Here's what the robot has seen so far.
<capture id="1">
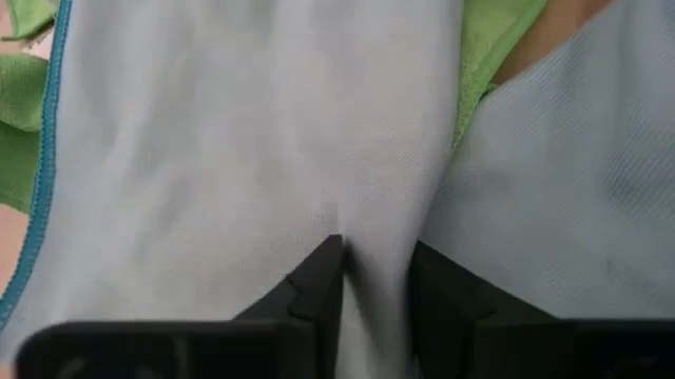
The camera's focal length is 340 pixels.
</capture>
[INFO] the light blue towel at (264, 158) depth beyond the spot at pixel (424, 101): 23 mm
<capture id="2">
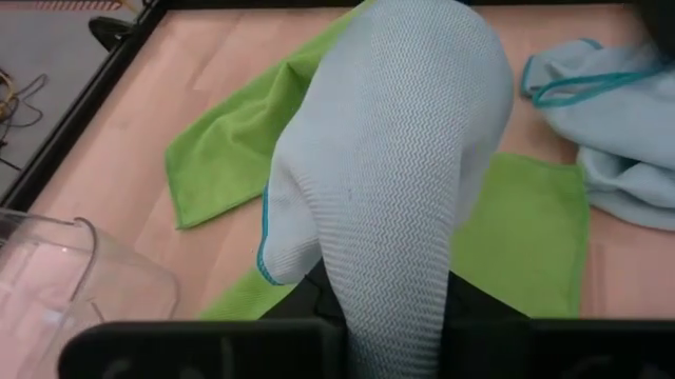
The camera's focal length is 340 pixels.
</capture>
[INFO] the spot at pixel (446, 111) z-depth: 67 mm
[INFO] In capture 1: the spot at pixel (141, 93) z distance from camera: 144 mm
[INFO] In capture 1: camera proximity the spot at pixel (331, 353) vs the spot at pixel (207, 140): The spot at pixel (331, 353)
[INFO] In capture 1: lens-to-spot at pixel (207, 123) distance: 139 mm
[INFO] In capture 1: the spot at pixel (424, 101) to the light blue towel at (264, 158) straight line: 62 mm
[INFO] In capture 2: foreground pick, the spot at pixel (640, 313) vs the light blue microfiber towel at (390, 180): The light blue microfiber towel at (390, 180)
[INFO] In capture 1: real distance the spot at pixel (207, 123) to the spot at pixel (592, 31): 138 mm
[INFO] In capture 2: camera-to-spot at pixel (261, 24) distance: 460 mm
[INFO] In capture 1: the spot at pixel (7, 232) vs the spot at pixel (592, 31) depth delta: 84 mm
